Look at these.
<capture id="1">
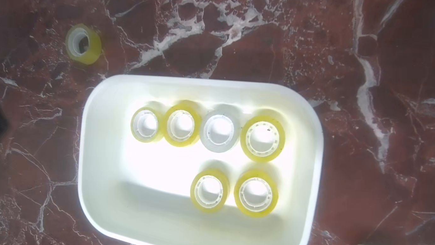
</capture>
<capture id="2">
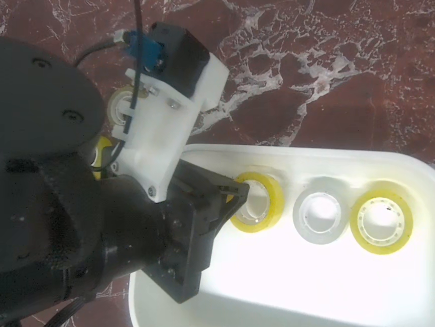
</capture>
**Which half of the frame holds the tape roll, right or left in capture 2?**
right

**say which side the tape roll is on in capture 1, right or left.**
left

